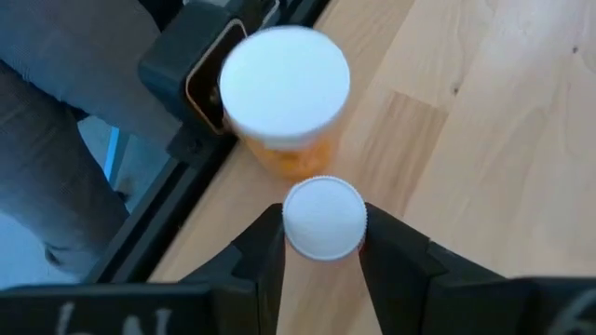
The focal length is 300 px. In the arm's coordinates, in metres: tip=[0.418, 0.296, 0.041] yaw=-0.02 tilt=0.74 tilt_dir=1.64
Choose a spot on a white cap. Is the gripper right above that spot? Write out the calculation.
White cap: pixel (325, 216)
Where the gripper would land: (326, 215)
Error right in the picture ≈ -0.001 m
Error up in the picture ≈ -0.004 m
Picture right, in the arm's axes = (cos(yaw), sin(yaw)) = (cos(-0.02), sin(-0.02)) = (1.000, -0.020)
Picture up, in the arm's axes = (-sin(yaw), cos(yaw)) = (0.020, 1.000)
Move = error right · picture right + error up · picture up = -0.001 · (1.000, -0.020) + (-0.004) · (0.020, 1.000) = (-0.001, -0.004) m
New position = tip + move = (0.418, 0.296) + (-0.001, -0.004) = (0.417, 0.292) m
Distance to move = √((-0.001)² + (-0.004)²) = 0.004 m
Lined up (within 0.02 m)? 0.004 < 0.02, so yes
